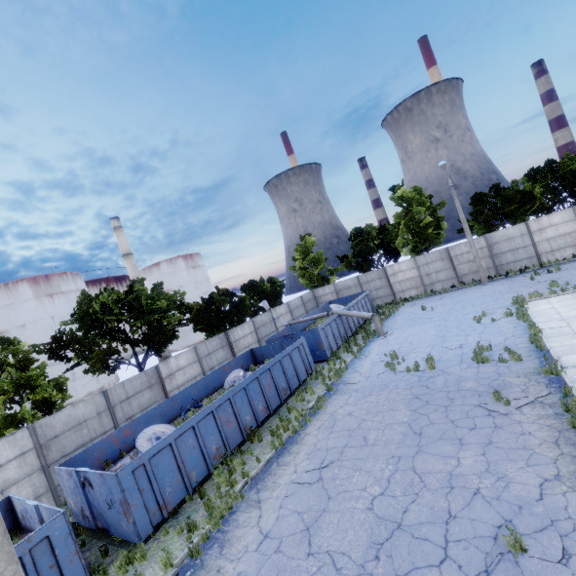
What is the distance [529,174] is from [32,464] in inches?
1557

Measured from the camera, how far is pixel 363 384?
48.3 ft

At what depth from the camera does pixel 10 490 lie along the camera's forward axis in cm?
1185

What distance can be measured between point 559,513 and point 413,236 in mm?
25986

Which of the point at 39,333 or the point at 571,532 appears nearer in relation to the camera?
the point at 571,532

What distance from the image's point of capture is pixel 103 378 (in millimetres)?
43043

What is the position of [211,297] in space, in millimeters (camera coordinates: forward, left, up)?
(26067, 6469, -836)

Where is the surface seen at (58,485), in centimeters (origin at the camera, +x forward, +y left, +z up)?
(1303, 967, -836)

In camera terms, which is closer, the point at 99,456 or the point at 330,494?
the point at 330,494

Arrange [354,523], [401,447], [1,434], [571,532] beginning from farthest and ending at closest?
[1,434], [401,447], [354,523], [571,532]

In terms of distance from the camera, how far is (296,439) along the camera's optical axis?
1189cm

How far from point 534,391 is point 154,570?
11.8 metres

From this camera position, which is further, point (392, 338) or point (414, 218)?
point (414, 218)

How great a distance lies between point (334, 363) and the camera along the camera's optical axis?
18546mm

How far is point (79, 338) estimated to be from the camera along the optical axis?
65.9 ft

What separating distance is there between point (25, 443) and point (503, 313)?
2374 cm

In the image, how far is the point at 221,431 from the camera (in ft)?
39.3

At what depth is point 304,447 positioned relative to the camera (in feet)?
36.4

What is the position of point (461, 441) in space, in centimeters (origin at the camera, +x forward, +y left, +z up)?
(873, -478, -423)

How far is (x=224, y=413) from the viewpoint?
40.6ft

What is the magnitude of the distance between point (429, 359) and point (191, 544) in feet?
36.3

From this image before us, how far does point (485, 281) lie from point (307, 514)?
976 inches

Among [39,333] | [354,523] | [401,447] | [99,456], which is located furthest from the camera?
[39,333]
